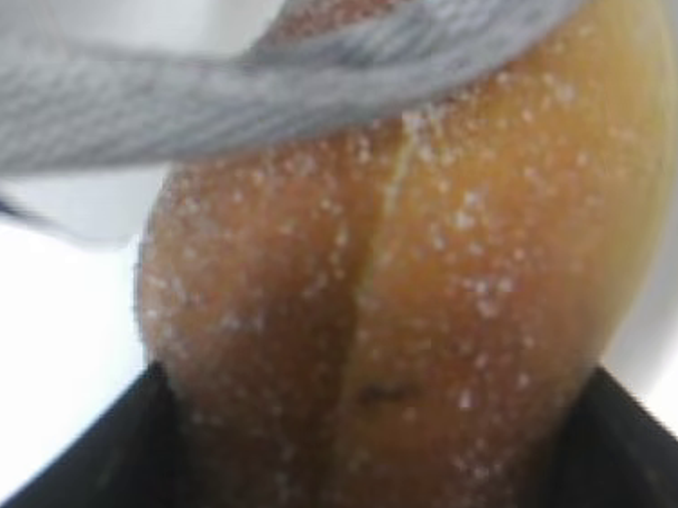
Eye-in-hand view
> The bread at (412, 335) — depth? Answer in a sentence. Don't guess: give "NOT_FOUND" if it isn't shown.
Relative to the camera, the bread at (412, 335) sits at a depth of 3.6 inches.
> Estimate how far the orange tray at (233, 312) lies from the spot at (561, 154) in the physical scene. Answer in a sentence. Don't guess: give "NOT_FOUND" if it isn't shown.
NOT_FOUND
